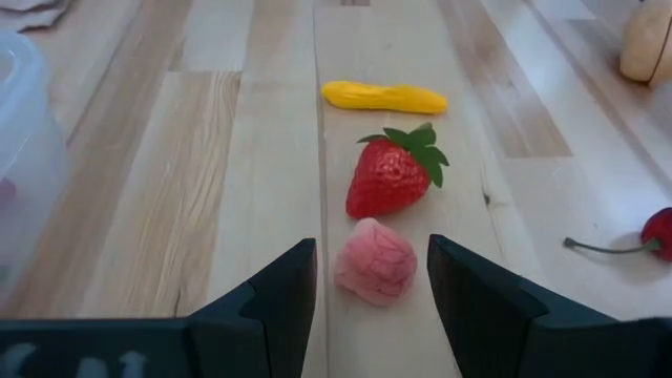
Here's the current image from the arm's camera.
Operator: Can you estimate how wide the strawberry seen at 397,169 actually is?
Robot: about 38 mm
Operator: closer one? the strawberry seen at 397,169 / the beige cloth
Robot: the strawberry
